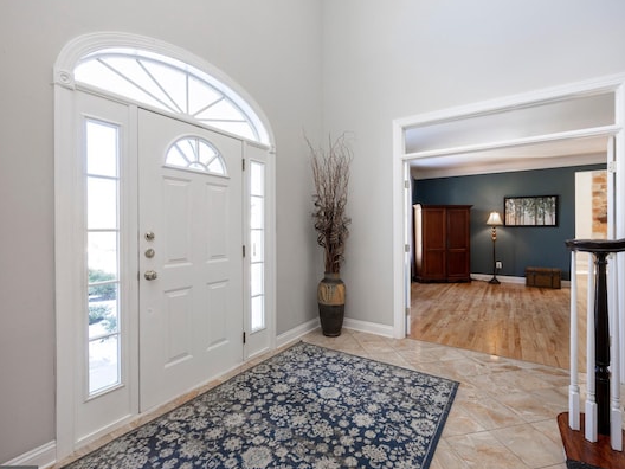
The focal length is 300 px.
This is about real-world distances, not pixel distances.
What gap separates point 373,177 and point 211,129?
1.76 metres

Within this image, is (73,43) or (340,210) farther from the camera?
(340,210)

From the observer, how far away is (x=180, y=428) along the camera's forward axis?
6.13 feet

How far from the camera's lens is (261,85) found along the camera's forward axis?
294cm

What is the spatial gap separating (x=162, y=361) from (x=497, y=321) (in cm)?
382

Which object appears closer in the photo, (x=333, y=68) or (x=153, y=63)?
(x=153, y=63)

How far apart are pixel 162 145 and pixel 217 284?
3.70ft

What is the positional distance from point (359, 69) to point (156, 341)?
3401 millimetres

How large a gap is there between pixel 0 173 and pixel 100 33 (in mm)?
975

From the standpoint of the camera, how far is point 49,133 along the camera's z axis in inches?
66.4

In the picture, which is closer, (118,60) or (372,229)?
(118,60)

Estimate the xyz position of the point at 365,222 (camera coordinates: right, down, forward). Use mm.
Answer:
(634, -142, 3441)

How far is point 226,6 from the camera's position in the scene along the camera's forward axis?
264cm

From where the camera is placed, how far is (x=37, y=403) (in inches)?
64.7

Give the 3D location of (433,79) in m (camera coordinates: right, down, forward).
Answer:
(1.26, -1.58, 3.01)

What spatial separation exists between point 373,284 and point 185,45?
279cm

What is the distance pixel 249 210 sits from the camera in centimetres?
279

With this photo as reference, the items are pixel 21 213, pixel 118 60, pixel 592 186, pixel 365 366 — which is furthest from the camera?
pixel 592 186

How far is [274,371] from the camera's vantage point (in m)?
2.55

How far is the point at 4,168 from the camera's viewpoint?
1560 millimetres

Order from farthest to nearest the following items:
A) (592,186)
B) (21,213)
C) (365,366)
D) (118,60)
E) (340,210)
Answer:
(592,186), (340,210), (365,366), (118,60), (21,213)

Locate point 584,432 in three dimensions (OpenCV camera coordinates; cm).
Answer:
(137, 100, 138)

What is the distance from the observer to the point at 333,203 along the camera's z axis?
3337 mm
